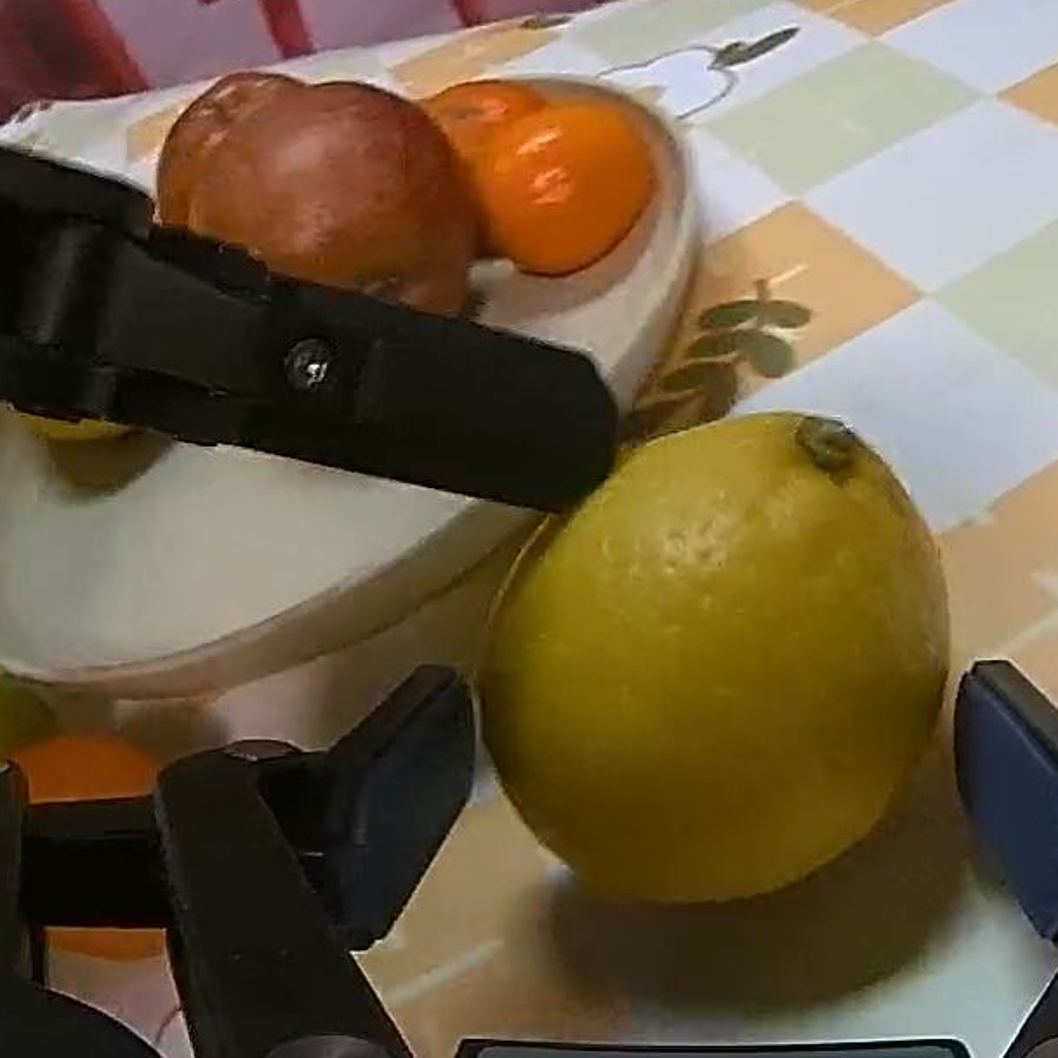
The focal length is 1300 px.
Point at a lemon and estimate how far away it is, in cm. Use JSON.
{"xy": [718, 655], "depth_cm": 12.7}
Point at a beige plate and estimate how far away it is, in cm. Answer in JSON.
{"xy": [129, 568], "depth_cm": 27.2}
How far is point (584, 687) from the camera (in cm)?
13.0
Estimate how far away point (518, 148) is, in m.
0.28
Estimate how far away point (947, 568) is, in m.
0.20
